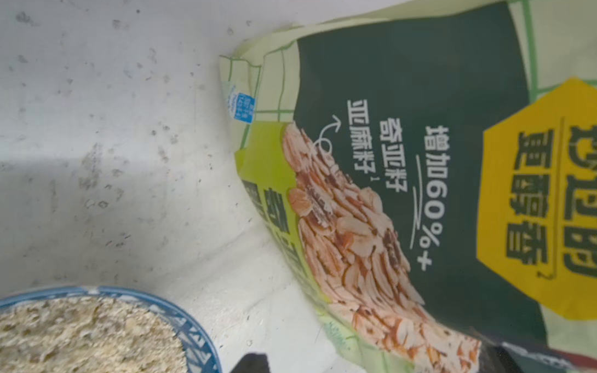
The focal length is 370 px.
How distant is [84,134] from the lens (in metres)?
0.18

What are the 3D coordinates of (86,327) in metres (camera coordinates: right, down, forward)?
(-0.076, 0.048, 0.156)

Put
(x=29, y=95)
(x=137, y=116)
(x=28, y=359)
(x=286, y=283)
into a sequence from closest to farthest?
(x=28, y=359) → (x=29, y=95) → (x=137, y=116) → (x=286, y=283)

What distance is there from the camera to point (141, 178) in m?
0.20

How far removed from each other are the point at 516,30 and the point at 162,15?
0.17 m

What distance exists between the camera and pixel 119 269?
0.20 meters

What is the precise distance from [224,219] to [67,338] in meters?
0.09

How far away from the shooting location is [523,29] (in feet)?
0.22

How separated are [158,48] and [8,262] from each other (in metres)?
0.11

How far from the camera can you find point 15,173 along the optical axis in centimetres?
17.3

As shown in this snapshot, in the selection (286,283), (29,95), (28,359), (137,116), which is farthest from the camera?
(286,283)

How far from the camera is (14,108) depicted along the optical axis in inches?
6.67

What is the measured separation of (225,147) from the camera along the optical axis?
21.5 centimetres

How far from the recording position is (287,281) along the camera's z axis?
9.86 inches

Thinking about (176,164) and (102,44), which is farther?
(176,164)

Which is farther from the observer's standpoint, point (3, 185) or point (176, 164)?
point (176, 164)

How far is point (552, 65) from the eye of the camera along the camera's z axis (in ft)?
0.21

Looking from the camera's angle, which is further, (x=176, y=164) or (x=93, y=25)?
(x=176, y=164)

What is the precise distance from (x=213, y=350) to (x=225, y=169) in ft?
0.29

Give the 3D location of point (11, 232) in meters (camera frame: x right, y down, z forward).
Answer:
(-0.116, 0.017, 0.177)

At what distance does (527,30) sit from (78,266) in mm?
200

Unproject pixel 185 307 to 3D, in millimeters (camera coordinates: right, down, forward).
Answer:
(-59, 61, 219)

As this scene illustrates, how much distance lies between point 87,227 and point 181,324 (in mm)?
64
